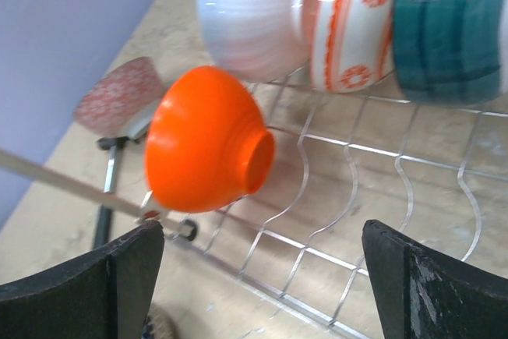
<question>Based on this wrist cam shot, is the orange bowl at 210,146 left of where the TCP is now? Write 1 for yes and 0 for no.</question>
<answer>1</answer>
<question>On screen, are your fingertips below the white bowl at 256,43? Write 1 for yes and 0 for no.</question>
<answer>1</answer>
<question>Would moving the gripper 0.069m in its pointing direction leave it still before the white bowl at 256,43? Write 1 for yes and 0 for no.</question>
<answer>1</answer>
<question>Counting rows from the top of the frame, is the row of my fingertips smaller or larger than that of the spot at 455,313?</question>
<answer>smaller</answer>
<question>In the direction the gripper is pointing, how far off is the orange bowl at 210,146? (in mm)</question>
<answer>74</answer>
